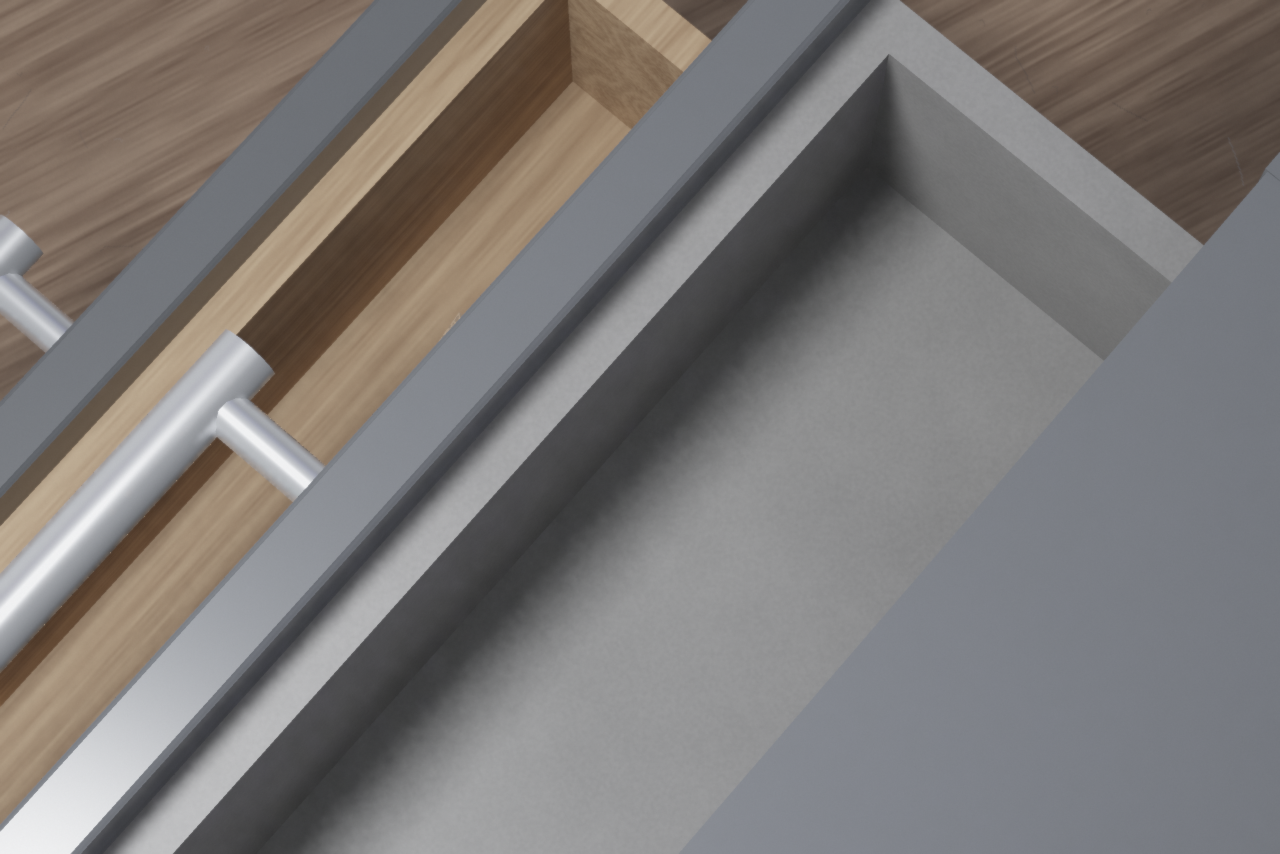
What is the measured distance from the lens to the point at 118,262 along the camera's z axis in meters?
0.843

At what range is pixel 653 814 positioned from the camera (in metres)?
0.622

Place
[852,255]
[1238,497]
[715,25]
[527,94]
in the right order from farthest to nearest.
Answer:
1. [715,25]
2. [527,94]
3. [852,255]
4. [1238,497]

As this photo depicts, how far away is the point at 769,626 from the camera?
0.630m

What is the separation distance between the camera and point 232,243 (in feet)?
2.171

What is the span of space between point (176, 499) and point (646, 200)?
0.179 metres

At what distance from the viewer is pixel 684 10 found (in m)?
0.857

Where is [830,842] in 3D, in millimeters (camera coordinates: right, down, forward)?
(28, 60, 535)

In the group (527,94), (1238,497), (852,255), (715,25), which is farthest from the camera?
(715,25)

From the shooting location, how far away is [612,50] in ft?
2.316

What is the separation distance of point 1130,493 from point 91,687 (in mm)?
250

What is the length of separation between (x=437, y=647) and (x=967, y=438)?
0.098 meters

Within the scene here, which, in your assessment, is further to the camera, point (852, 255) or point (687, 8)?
point (687, 8)

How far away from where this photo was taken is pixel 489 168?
73.9 cm

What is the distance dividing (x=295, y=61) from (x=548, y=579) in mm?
256

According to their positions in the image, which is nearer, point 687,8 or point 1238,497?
point 1238,497

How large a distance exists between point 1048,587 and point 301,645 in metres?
0.115

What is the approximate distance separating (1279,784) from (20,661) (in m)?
0.270

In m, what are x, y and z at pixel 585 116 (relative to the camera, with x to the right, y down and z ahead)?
(-0.011, -0.062, 0.744)

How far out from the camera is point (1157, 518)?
1.792ft

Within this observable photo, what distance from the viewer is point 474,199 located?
2.428 ft

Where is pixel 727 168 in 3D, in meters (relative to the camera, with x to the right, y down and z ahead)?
(0.014, -0.041, 0.586)

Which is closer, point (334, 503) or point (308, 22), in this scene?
point (334, 503)
